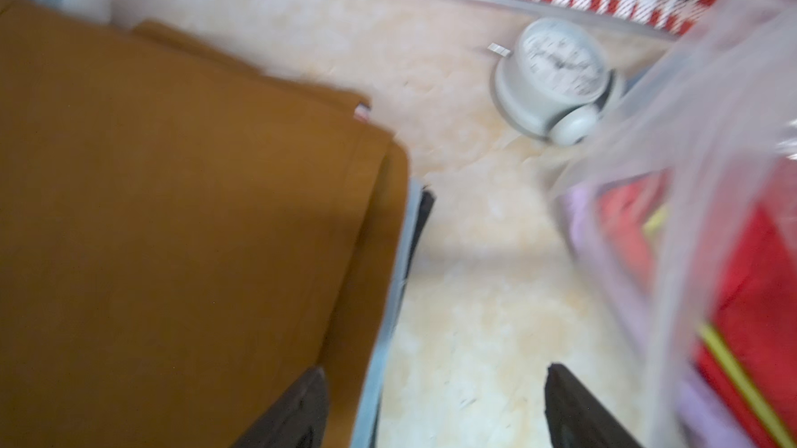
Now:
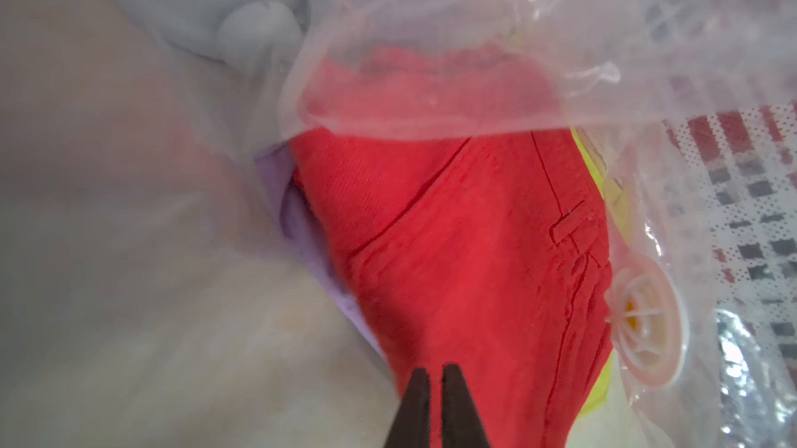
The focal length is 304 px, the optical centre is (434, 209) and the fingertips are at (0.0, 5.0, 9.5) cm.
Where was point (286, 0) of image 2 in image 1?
[593, 102]
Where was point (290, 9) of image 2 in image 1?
[594, 107]
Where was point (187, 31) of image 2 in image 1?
[535, 124]
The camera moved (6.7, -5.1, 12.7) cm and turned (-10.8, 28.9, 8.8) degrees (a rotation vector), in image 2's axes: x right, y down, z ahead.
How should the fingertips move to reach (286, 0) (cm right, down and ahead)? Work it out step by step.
In image 1: (593, 102)
Lens distortion: small
Corrected for the turn = (593, 102) rotated by (10.8, -28.9, -8.8) degrees = (412, 36)
Parallax in x = 412 − 286 = 126 px
Pixels from centre = 412 − 434 = -22 px
Depth = (focal length × move right − pixels from centre × move ahead) / parallax = (304 × 6.7 − (-22) × 12.7) / 126 = (2036.8 − (-279.4)) / 126 = 2316.2 / 126 = 18.4 cm
Right of the camera ≈ -9.0 cm
Down from the camera ≈ -11.9 cm
From the fingertips = (right, down, depth) − fingertips = (-9.0, -11.9, 18.4) − (0.0, 5.0, 9.5) = (-9.0, -16.9, 8.9) cm
Between the fingers? no
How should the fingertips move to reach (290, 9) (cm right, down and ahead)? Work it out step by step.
In image 1: (594, 107)
Lens distortion: small
Corrected for the turn = (594, 107) rotated by (10.8, -28.9, -8.8) degrees = (413, 41)
Parallax in x = 413 − 290 = 123 px
Pixels from centre = 413 − 434 = -21 px
Depth = (focal length × move right − pixels from centre × move ahead) / parallax = (304 × 6.7 − (-21) × 12.7) / 123 = (2036.8 − (-266.7)) / 123 = 2303.5 / 123 = 18.7 cm
Right of the camera ≈ -9.0 cm
Down from the camera ≈ -11.6 cm
From the fingertips = (right, down, depth) − fingertips = (-9.0, -11.6, 18.7) − (0.0, 5.0, 9.5) = (-9.0, -16.6, 9.2) cm
Between the fingers? no
